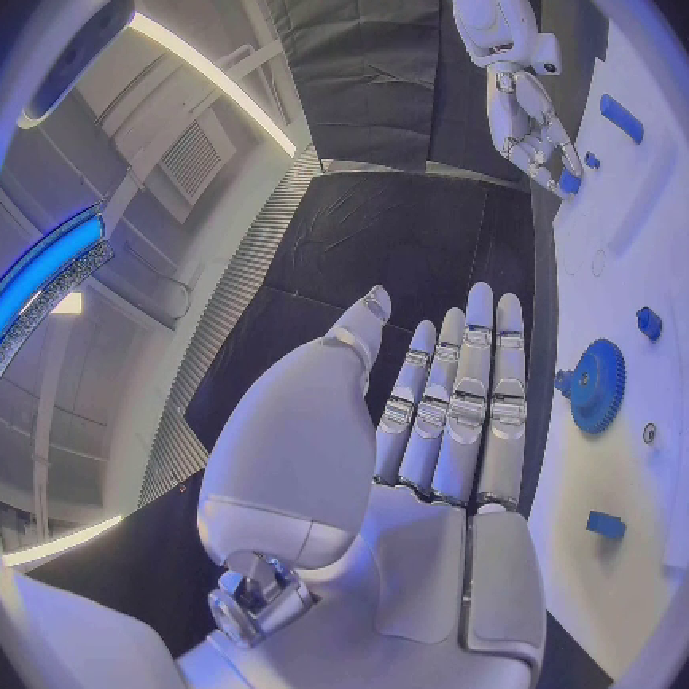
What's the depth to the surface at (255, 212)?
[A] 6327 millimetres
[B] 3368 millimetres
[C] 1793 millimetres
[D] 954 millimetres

[C]

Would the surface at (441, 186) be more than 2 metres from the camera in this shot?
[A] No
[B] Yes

[A]

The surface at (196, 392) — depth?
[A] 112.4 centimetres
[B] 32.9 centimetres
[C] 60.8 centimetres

[A]

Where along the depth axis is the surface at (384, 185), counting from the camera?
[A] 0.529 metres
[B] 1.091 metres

[B]

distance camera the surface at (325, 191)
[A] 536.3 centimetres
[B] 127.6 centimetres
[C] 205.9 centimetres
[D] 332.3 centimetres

[B]

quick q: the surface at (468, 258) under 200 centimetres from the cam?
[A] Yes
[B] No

[A]

